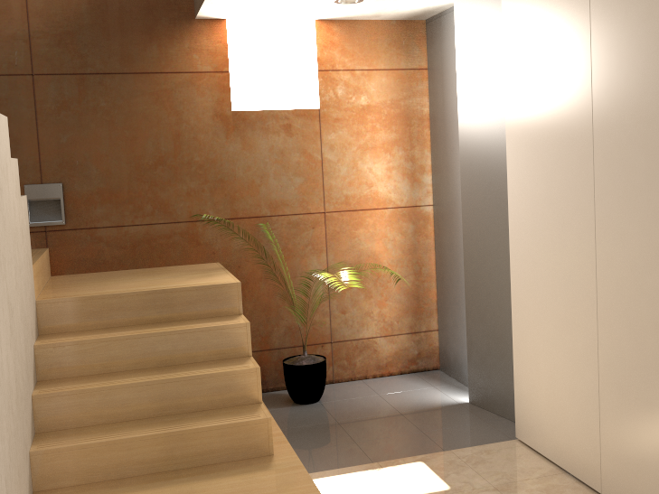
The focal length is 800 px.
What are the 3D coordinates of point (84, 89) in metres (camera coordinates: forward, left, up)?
(5.09, 1.54, 0.99)

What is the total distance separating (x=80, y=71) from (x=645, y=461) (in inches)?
155

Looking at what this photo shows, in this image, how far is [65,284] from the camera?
4746 millimetres

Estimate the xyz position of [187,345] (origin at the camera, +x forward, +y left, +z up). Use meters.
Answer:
(4.15, 0.72, -0.50)

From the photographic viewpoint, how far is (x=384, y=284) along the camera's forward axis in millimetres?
5710

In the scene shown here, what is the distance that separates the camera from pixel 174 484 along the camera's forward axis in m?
3.52

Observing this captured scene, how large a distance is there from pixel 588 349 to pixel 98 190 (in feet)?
10.5

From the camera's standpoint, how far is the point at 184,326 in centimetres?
421

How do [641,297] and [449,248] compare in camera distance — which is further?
[449,248]

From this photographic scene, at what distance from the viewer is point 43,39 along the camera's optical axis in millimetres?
5004

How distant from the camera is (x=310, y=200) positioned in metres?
5.52

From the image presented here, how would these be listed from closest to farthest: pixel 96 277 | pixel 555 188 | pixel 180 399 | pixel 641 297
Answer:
pixel 641 297 → pixel 555 188 → pixel 180 399 → pixel 96 277

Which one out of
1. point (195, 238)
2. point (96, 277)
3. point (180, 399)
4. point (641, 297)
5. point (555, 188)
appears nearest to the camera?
point (641, 297)

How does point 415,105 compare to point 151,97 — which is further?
point 415,105

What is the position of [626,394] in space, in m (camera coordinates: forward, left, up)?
(3.26, -1.22, -0.61)

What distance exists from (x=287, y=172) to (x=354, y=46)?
987 millimetres

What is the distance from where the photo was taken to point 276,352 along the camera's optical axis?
18.2 feet

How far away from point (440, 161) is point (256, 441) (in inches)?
102

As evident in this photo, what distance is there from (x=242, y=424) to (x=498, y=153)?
208 centimetres

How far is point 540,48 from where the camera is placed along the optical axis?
12.1ft

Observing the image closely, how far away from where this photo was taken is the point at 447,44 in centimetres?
527

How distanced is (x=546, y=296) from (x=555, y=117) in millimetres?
861
